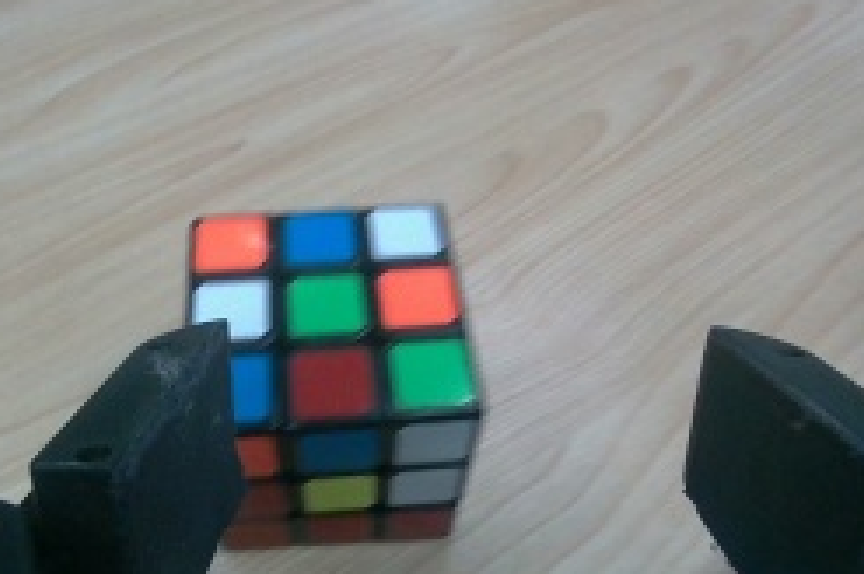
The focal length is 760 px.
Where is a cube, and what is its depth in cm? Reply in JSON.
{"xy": [334, 355], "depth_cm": 14.6}
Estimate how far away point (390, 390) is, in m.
0.142
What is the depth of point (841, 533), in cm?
7.4
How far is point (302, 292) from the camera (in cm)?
15.5
